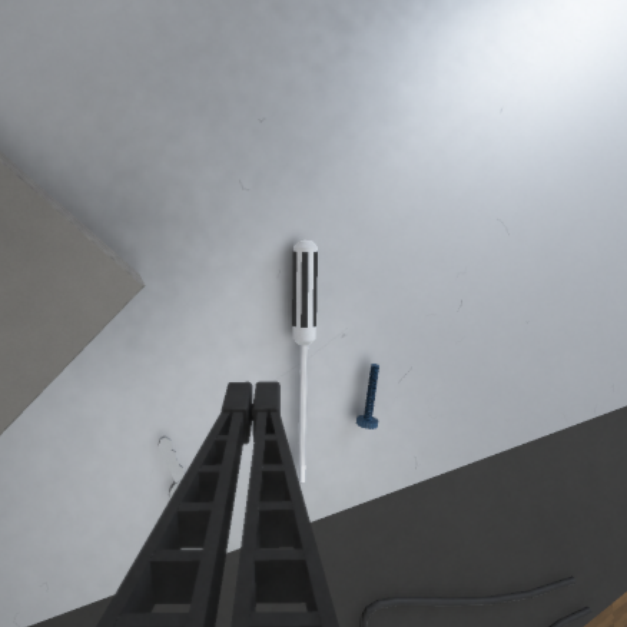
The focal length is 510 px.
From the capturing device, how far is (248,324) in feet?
0.834

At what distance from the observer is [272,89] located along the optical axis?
9.22 inches

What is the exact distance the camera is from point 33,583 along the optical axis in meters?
0.241

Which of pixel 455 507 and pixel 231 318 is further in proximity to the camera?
pixel 455 507

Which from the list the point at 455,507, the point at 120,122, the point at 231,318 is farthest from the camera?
the point at 455,507

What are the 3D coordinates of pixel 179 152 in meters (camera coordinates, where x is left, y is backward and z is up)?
(0.060, -0.224, 0.072)

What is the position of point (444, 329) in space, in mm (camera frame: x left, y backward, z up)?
(-75, -301, -9)

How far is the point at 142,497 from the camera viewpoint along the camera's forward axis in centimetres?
25.3

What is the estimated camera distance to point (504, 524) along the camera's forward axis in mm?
356

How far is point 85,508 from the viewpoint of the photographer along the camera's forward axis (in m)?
0.243

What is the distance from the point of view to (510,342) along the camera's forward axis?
1.057ft

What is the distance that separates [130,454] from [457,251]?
20.3cm

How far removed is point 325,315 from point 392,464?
0.340 ft

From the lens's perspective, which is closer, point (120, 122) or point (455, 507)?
point (120, 122)

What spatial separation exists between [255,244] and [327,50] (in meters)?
0.097

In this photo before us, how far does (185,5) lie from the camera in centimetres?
21.3

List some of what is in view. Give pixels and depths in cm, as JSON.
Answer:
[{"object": "screwdriver", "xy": [304, 329], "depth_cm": 25.4}, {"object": "bolt", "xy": [370, 401], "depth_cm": 28.3}]

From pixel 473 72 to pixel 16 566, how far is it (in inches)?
13.08
